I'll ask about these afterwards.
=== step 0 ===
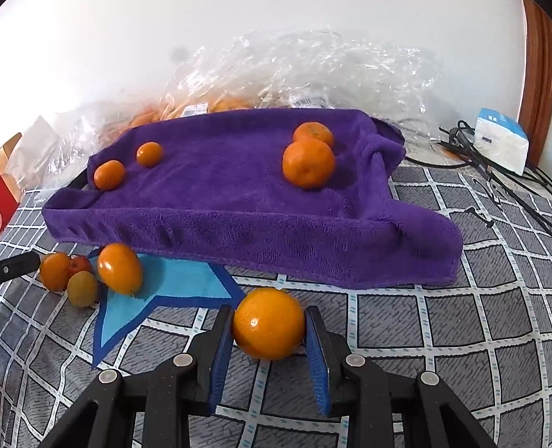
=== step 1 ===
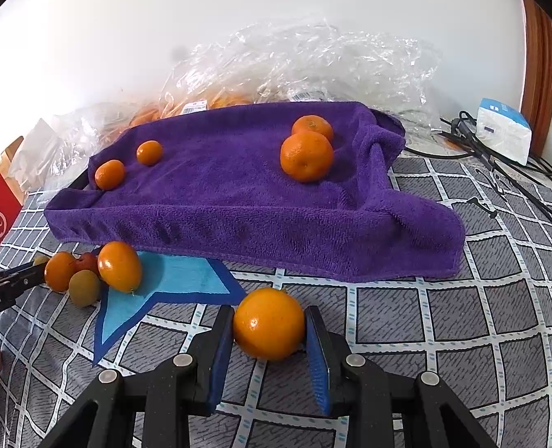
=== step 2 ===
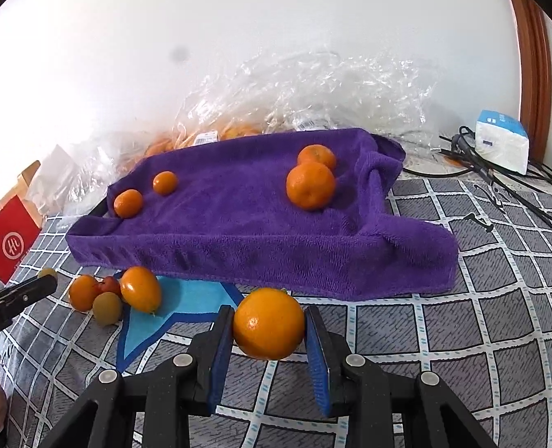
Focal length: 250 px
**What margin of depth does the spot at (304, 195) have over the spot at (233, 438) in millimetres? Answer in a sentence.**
Depth difference is 115 millimeters.

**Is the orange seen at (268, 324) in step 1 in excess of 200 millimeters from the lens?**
no

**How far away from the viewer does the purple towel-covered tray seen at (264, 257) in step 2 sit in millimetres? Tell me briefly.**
Roughly 155 millimeters.

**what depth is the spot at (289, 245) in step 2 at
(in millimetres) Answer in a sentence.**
I'd estimate 147 millimeters.

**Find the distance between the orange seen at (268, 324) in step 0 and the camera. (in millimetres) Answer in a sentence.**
It's 97 millimeters away.

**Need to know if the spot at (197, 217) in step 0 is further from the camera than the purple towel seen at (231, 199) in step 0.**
no

